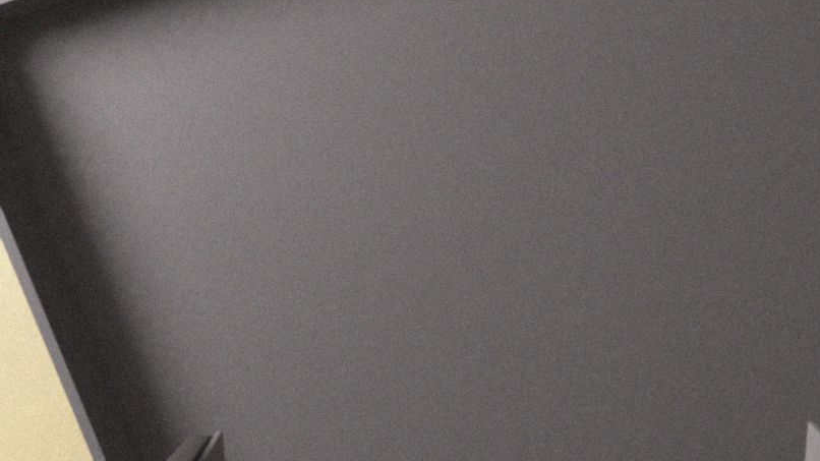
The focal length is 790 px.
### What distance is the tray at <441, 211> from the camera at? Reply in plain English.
The depth is 26.4 cm.

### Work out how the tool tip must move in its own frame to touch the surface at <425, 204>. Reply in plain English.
I'd say 1.8 cm left, 0.9 cm up and 14.7 cm forward.

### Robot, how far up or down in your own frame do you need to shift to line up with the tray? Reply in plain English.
Move 0.7 cm up.

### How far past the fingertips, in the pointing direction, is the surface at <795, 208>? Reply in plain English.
Estimated 14.4 cm.

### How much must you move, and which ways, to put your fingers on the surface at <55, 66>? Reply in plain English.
14.0 cm left, 5.4 cm up and 15.0 cm forward.

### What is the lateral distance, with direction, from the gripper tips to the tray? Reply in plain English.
1.3 cm left or so.

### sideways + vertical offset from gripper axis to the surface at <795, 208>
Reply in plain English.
Shift 10.3 cm right and 0.9 cm up.

